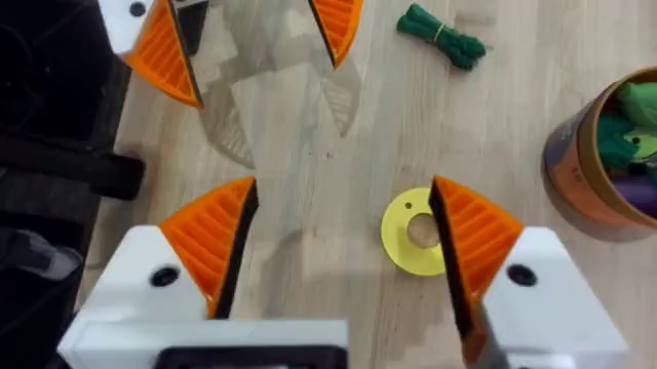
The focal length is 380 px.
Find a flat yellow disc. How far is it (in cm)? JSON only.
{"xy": [413, 235], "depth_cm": 39.2}
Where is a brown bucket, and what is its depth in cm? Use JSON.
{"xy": [616, 154], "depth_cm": 34.5}
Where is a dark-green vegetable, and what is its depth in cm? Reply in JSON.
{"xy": [441, 36], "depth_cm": 40.8}
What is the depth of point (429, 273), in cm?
37.2
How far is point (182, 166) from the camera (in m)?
0.41
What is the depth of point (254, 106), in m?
0.42
